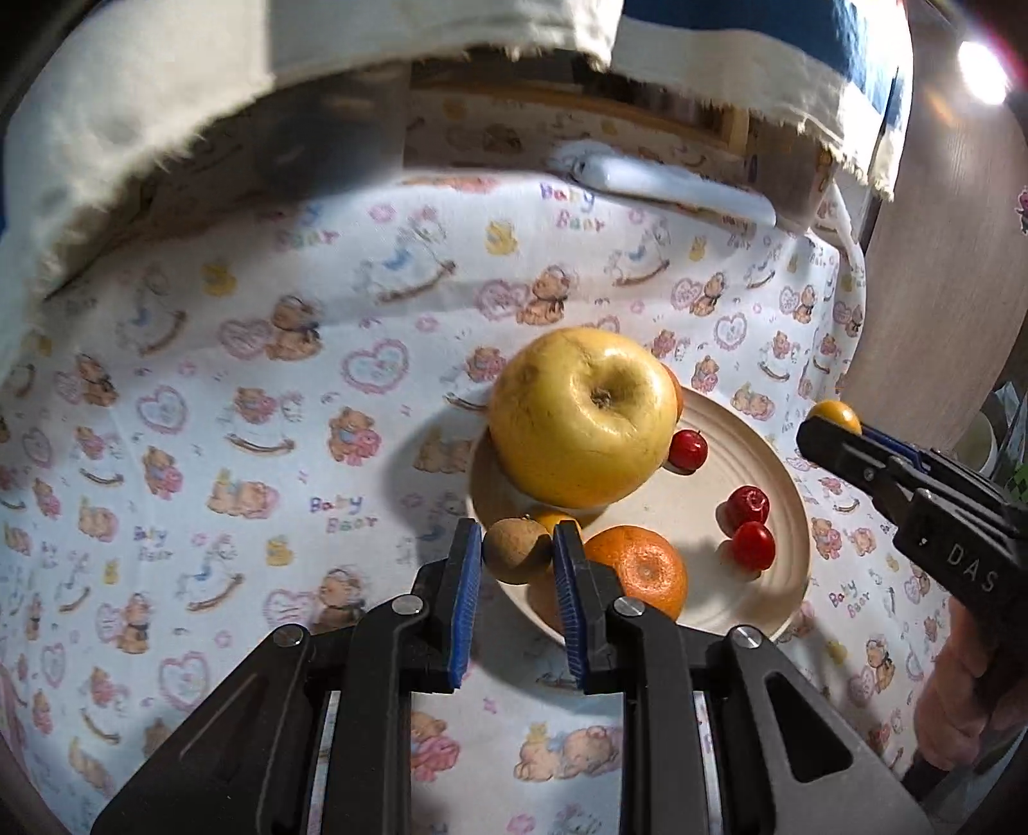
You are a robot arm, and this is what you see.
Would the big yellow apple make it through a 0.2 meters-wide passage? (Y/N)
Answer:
Y
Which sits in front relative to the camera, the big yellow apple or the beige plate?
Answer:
the big yellow apple
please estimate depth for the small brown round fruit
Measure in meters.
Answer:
0.117 meters
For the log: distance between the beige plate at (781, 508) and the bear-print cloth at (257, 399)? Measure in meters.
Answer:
0.305 meters
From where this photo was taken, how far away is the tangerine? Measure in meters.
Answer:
0.136 meters
